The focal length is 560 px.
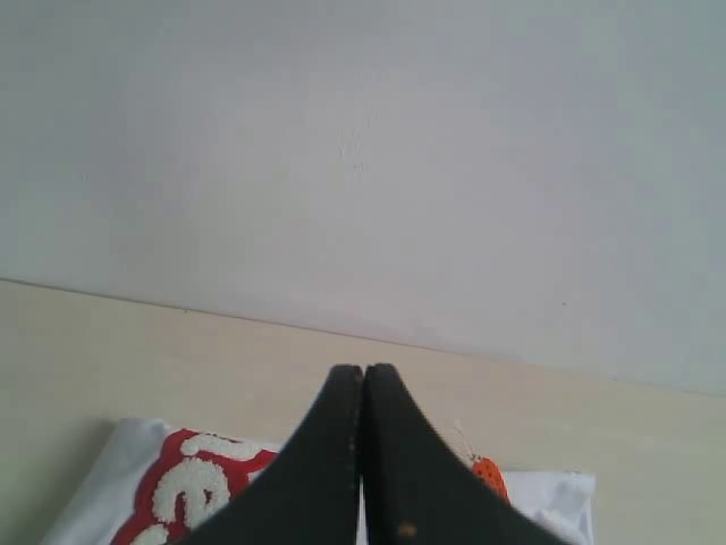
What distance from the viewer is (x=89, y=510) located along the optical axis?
0.316 meters

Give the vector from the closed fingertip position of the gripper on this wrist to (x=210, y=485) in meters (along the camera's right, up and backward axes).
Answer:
(-0.085, -0.101, -0.199)

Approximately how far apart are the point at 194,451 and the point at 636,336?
332 millimetres

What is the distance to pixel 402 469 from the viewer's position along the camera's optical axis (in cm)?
7.7

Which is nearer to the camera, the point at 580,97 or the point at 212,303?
the point at 580,97

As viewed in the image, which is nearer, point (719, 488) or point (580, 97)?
point (580, 97)

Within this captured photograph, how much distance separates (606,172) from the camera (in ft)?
1.109

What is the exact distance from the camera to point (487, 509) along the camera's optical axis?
0.068m

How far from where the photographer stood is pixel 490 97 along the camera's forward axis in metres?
0.314

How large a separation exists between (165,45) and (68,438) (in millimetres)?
267

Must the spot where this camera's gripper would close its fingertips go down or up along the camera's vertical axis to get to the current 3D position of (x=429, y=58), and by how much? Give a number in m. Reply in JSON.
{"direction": "up", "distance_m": 0.136}

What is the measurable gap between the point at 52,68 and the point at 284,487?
1.115 ft

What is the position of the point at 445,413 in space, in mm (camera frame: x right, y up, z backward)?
(65, -125, -433)

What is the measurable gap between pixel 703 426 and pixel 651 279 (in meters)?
0.153

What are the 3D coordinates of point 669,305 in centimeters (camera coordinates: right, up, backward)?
(22.2, -3.9, -40.7)

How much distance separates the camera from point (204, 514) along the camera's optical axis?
31.0cm

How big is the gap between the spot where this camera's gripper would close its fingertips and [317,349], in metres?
0.350

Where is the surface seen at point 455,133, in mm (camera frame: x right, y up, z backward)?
(56, 70, -332)

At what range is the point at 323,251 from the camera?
0.412m

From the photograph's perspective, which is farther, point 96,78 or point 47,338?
point 47,338

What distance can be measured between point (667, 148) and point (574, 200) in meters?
0.058

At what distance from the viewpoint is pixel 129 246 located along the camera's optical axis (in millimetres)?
432

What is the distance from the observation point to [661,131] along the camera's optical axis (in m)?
0.316

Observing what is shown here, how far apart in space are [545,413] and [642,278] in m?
0.131

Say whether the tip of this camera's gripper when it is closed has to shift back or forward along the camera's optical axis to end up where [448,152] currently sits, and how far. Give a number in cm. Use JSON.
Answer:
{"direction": "forward", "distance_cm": 22.2}
